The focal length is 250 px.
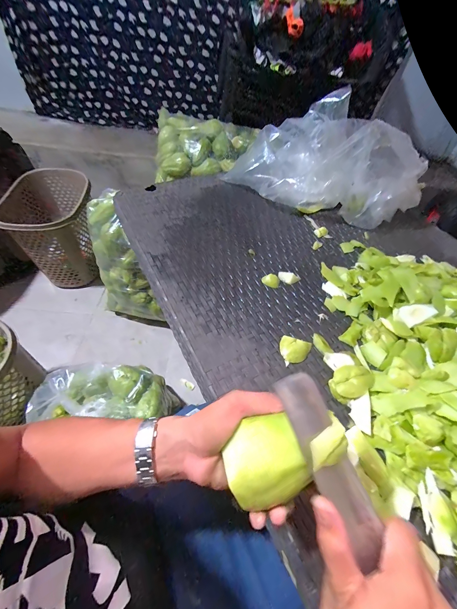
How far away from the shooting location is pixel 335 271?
1.705ft

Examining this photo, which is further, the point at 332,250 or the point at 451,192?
the point at 451,192

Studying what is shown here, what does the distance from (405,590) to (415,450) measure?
190 millimetres

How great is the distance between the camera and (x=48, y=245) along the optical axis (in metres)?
1.01

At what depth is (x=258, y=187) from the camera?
25.27 inches

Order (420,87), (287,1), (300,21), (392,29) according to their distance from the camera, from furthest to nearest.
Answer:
(420,87), (392,29), (287,1), (300,21)

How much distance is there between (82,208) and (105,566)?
3.616 feet

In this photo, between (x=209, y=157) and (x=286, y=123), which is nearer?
(x=286, y=123)

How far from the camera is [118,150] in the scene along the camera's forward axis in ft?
3.87

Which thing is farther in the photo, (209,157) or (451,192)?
(451,192)

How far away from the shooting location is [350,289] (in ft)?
1.60

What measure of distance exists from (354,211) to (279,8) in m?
0.95

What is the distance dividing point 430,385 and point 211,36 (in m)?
1.58

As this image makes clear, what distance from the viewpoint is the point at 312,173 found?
1.855 feet

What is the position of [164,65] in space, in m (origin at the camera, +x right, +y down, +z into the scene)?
(-0.292, -1.093, 1.133)

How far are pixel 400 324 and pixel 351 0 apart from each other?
46.57 inches

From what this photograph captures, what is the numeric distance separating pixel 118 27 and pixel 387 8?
111.2 cm

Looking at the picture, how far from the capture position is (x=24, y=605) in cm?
20.0

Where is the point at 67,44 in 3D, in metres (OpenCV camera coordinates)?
(-0.673, -1.088, 1.039)

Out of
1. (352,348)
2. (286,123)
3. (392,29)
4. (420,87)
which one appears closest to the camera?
(352,348)

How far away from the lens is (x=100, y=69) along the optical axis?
1.18 metres

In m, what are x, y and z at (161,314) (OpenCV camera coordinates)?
(-0.285, 0.043, 1.050)

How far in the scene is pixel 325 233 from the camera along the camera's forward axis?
589 millimetres
